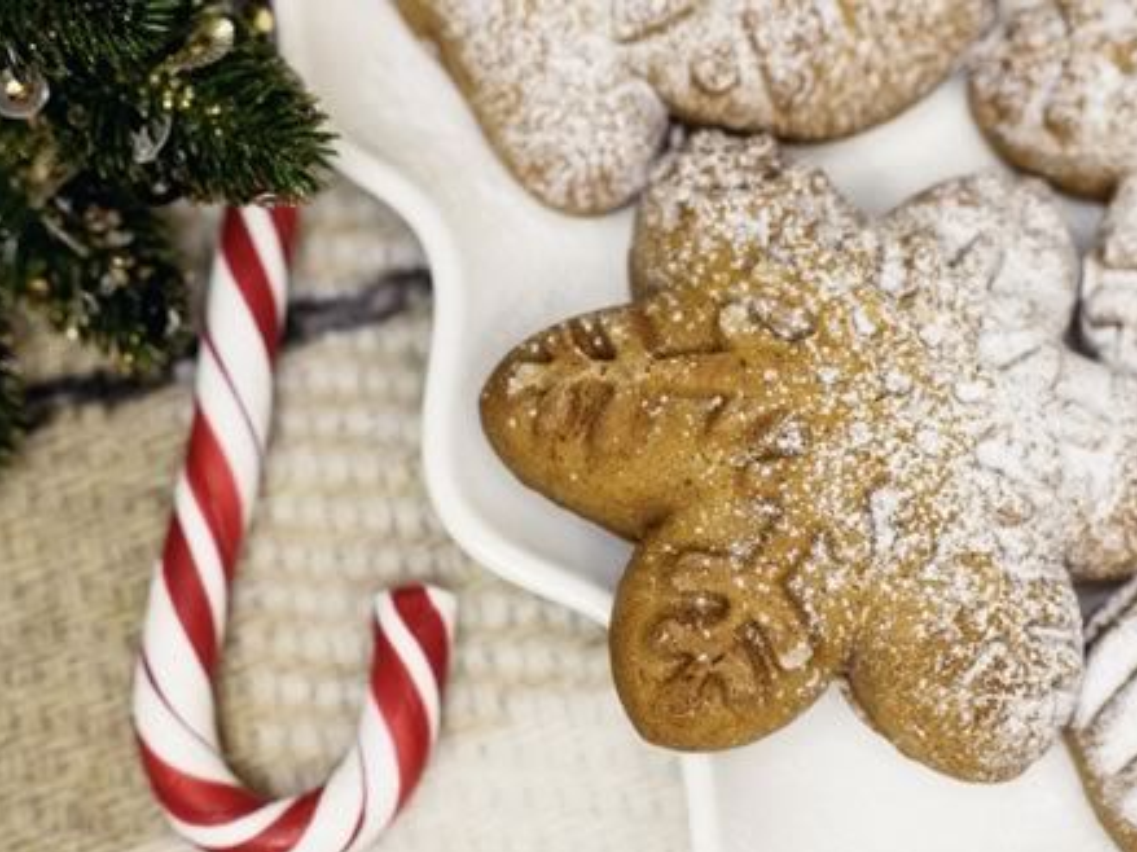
Please report the distance between the lens and the red and white striped candy cane near (x=208, y=586). Round it.
about 0.42 m
Please report the distance between the lens and the brown baked cookie near (x=845, y=459). Round it.
about 0.38 m
Please report the distance between the lens and the point at (x=309, y=296). Round it.
about 0.43 m
